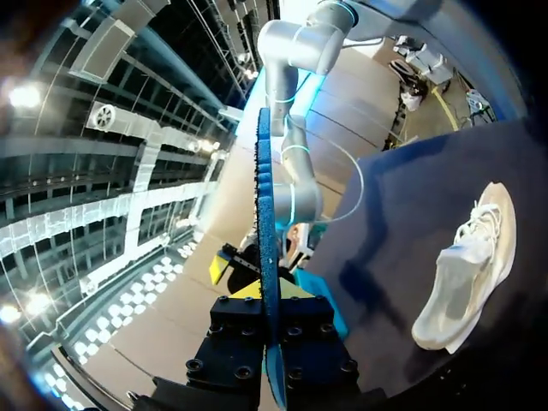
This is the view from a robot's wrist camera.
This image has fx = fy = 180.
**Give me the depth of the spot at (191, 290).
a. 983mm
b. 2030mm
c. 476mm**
b. 2030mm

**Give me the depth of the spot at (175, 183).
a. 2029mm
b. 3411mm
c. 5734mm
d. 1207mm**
c. 5734mm

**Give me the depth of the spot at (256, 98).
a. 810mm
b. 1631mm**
b. 1631mm

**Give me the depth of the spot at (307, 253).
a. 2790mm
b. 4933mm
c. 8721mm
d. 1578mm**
d. 1578mm

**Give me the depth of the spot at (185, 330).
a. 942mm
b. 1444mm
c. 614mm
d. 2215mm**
b. 1444mm

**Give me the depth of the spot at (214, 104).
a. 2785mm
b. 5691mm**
b. 5691mm

